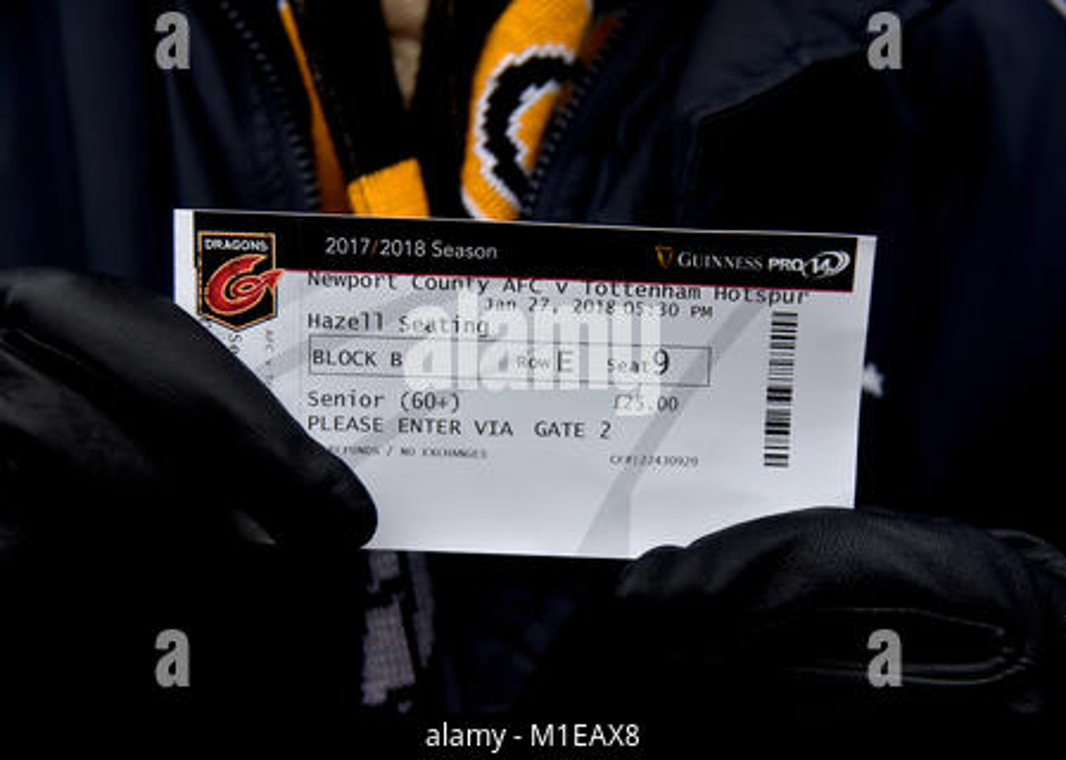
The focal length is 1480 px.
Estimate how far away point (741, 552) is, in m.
0.317
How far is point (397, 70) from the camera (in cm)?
34.9
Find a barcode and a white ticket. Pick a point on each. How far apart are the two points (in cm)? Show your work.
Barcode: at (779, 388), depth ~ 32.5 cm
White ticket: at (547, 369), depth ~ 32.2 cm
Difference in the image plane ~ 5.1 cm
Depth difference = 32.5 - 32.2 = 0.3 cm
Total distance = sqrt(difference in the image plane**2 + depth difference**2) = sqrt(5.1**2 + 0.3**2) = 5.1 cm
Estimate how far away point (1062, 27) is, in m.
0.344
